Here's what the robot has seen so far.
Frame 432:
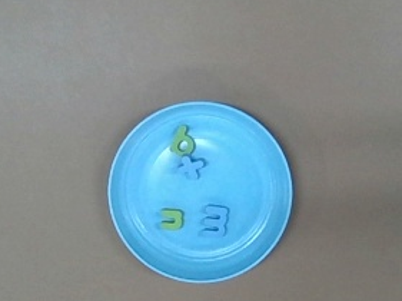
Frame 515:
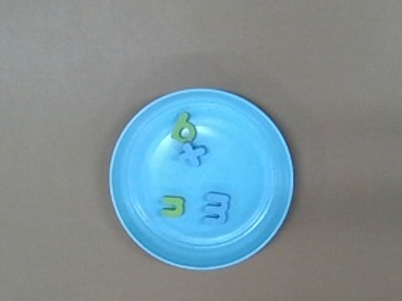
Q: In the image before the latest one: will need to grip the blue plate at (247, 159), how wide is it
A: 20.1 cm.
